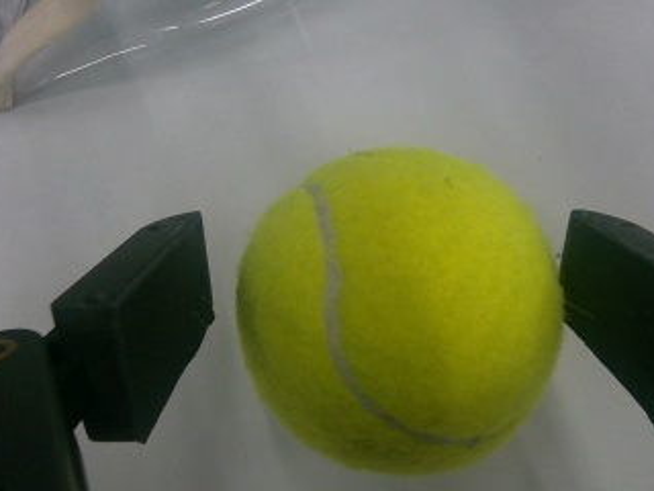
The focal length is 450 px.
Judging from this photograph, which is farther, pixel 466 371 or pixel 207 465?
pixel 207 465

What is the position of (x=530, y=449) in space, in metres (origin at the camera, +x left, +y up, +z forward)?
(-0.055, -0.055, 0.117)

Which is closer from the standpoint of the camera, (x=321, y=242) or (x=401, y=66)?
(x=321, y=242)

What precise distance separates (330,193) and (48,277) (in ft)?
0.356

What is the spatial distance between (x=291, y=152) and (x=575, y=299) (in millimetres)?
90

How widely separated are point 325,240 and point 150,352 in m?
0.034

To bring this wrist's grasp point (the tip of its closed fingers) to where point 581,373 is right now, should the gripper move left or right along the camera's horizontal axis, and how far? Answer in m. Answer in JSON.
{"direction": "right", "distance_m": 0.056}

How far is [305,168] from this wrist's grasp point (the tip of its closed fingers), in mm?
46

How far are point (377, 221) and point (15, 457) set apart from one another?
52mm

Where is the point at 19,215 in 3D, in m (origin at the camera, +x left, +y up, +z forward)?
(0.096, 0.009, 0.144)

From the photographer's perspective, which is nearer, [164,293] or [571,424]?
[164,293]

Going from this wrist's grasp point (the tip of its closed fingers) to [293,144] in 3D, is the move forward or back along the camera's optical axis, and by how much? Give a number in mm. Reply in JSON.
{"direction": "forward", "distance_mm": 29}

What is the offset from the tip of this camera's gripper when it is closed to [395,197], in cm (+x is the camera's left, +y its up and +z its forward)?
(0.4, 1.4, -4.1)

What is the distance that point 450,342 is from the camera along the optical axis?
65mm

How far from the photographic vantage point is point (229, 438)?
0.410 ft

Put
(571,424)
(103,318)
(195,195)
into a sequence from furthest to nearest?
(195,195), (571,424), (103,318)

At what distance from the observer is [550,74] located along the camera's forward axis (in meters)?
0.137

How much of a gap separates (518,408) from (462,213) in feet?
0.105

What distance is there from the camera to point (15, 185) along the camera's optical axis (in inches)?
5.75

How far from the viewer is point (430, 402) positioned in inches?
2.57

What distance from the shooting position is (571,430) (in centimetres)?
11.7

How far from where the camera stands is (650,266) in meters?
0.069

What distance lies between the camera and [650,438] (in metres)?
0.115

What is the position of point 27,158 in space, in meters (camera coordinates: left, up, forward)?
(0.096, 0.028, 0.148)

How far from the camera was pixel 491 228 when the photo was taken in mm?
69

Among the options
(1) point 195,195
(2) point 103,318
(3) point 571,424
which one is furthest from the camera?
(1) point 195,195

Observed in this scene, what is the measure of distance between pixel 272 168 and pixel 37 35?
2.89 inches
